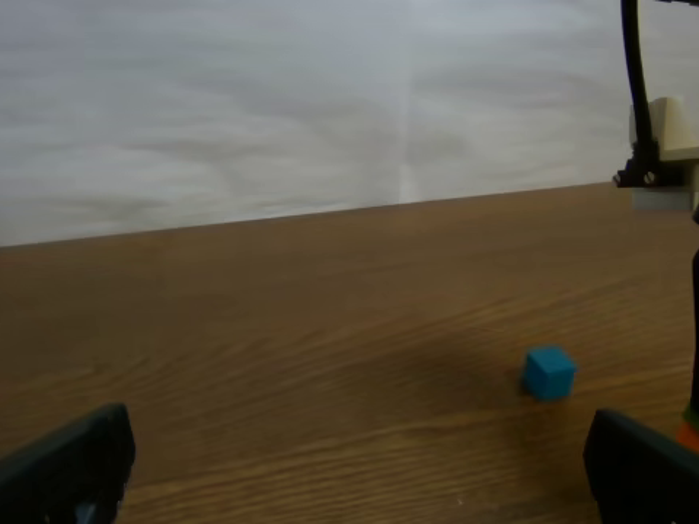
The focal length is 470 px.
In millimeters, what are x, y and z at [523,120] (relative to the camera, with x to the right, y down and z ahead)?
(250, -204, 675)

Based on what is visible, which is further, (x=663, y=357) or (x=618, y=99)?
(x=618, y=99)

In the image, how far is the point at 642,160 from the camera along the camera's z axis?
8.93 inches

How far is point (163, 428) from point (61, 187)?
15.03 inches

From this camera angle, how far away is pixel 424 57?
0.60m

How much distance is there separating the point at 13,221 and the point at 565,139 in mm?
759

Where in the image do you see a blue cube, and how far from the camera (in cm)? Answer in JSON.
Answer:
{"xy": [549, 371], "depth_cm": 34.0}

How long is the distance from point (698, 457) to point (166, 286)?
489 mm

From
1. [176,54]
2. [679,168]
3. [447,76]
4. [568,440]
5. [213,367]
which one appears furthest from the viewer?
[447,76]

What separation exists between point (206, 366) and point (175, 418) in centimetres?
5.6

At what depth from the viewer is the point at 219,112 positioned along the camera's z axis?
57.0 cm

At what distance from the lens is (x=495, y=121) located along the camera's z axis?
66.6 cm

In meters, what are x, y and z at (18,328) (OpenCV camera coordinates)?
(-0.303, 0.061, 0.431)

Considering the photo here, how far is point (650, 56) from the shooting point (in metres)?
0.68

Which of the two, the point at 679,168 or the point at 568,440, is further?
the point at 568,440

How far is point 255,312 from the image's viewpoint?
0.45 meters

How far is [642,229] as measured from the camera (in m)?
0.61

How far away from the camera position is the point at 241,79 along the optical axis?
1.832 feet
